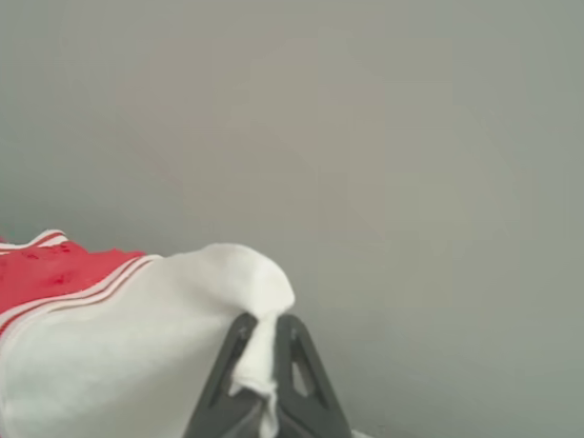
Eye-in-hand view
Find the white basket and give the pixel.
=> I can't spot any white basket.
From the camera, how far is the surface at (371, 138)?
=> ~398 millimeters
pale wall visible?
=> yes
